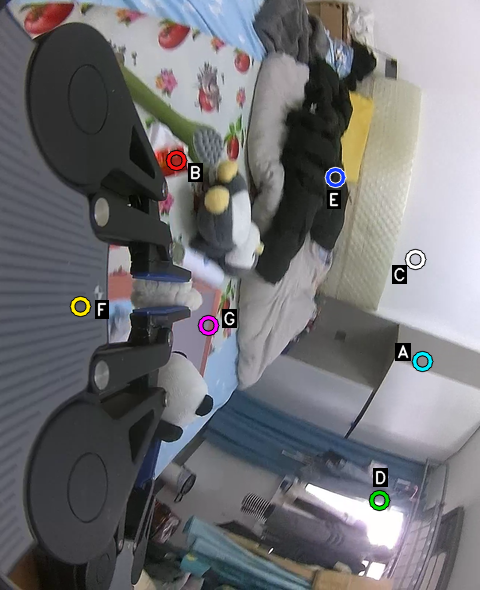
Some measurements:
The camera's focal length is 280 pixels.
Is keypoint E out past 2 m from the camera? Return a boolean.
false

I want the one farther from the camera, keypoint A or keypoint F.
keypoint A

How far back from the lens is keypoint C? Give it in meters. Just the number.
1.842

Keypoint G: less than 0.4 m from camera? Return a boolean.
false

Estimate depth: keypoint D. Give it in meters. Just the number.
1.219

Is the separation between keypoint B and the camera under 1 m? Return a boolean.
true

